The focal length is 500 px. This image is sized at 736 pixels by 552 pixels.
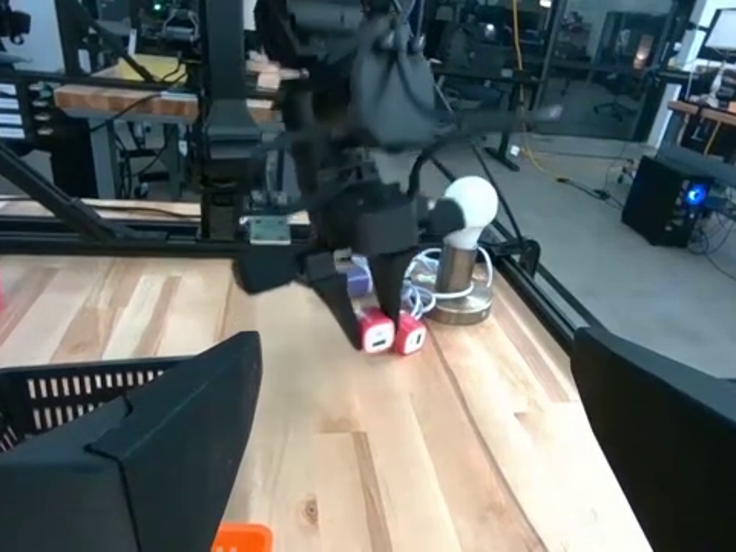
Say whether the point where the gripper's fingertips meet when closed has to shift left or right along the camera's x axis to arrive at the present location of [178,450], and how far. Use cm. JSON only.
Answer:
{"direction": "left", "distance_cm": 4.1}

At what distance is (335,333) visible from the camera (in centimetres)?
51.5

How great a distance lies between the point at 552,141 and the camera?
4991 millimetres

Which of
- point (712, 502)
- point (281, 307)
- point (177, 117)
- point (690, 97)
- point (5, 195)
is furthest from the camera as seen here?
point (690, 97)

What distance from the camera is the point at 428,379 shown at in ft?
1.518

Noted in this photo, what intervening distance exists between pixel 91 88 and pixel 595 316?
2.231 metres

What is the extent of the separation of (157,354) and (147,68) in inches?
62.21

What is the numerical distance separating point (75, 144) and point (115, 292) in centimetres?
135.9

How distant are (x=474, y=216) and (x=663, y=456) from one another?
0.459 meters

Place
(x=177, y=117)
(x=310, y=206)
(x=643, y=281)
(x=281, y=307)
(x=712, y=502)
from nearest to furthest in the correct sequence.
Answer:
(x=712, y=502) → (x=310, y=206) → (x=281, y=307) → (x=177, y=117) → (x=643, y=281)

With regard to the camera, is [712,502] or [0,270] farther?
[0,270]

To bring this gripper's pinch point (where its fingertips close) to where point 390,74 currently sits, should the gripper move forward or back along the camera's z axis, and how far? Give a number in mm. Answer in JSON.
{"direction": "forward", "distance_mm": 197}

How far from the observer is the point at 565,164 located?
480.2cm

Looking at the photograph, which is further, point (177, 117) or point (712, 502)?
point (177, 117)

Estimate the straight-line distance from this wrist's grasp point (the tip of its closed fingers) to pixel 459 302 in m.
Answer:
0.459

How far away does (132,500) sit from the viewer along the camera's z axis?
0.202 feet

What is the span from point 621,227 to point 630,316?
1.369 meters

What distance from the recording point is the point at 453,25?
410.3 cm

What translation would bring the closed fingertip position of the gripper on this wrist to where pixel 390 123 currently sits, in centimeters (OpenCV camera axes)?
(0.0, -11.2, 20.0)

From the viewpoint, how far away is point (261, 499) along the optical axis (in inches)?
13.24

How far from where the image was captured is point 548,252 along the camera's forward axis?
3.015 meters

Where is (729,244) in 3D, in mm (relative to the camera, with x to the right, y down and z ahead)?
(2553, -222, 3437)

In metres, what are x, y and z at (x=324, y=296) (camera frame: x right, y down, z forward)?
(-0.033, 0.016, 0.386)

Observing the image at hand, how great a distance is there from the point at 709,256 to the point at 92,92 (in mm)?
3546

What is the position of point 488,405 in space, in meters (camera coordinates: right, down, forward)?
(0.107, 0.114, 0.440)

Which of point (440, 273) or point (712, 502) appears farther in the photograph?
point (440, 273)

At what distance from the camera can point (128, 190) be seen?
172.1 centimetres
